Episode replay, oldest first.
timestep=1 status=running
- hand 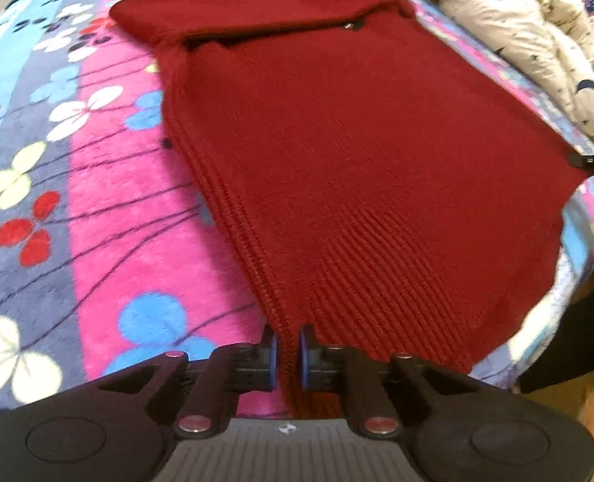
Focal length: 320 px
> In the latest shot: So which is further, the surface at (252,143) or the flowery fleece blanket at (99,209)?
The surface at (252,143)
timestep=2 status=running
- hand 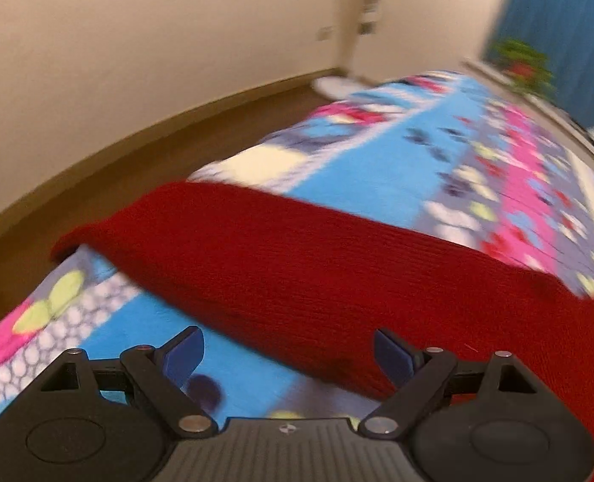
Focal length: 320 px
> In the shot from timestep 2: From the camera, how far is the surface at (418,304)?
Approximately 22.0cm
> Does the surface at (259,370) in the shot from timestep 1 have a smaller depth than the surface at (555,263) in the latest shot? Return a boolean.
True
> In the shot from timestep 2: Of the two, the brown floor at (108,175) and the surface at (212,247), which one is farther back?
The brown floor at (108,175)
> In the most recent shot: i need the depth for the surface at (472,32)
Approximately 125.7cm
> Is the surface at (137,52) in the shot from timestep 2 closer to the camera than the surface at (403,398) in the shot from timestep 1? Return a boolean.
False
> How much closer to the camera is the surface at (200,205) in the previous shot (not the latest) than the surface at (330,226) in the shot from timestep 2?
4.9cm
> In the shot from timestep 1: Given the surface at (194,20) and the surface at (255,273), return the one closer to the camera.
The surface at (255,273)
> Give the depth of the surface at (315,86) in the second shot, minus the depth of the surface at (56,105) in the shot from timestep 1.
148.7cm
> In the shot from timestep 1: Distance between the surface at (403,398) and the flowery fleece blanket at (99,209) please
Approximately 21.0cm
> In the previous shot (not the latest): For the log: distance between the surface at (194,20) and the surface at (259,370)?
Approximately 38.4cm
